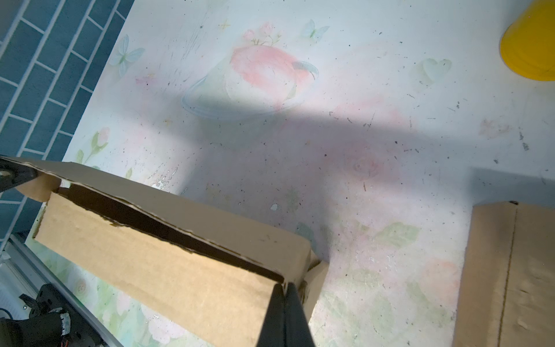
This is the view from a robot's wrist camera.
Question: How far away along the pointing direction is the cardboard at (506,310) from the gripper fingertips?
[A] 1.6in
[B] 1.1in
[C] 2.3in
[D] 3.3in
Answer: [A] 1.6in

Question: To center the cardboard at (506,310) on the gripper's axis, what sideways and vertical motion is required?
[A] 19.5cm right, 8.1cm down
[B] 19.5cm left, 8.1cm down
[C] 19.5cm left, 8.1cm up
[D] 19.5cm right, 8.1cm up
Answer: [A] 19.5cm right, 8.1cm down

